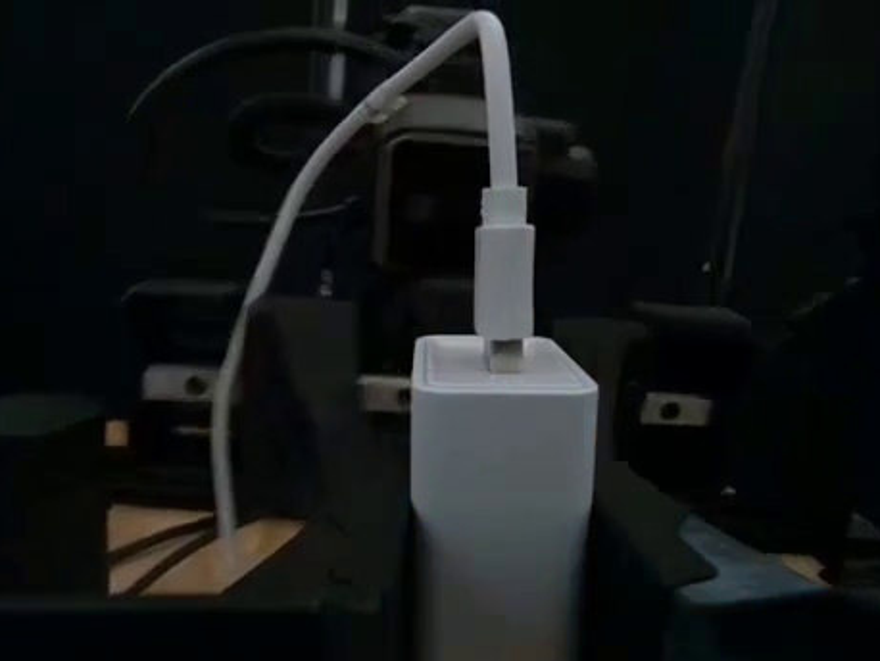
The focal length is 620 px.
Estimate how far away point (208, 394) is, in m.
0.205
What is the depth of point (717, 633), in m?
0.051
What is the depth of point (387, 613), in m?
0.063
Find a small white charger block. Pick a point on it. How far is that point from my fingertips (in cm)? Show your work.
Where the fingertips would meet: at (475, 460), depth ~ 11.0 cm
Small white charger block: at (504, 425), depth ~ 7.7 cm
Ahead = object depth - fingertip depth = 7.7 - 11.0 = -3.3 cm
Right of the fingertips ~ 0.1 cm
Down from the fingertips ~ -1.0 cm
Straight-line distance = sqrt(ahead**2 + right**2 + down**2) = sqrt((-3.3)**2 + 0.1**2 + (-1.0)**2) = 3.4 cm
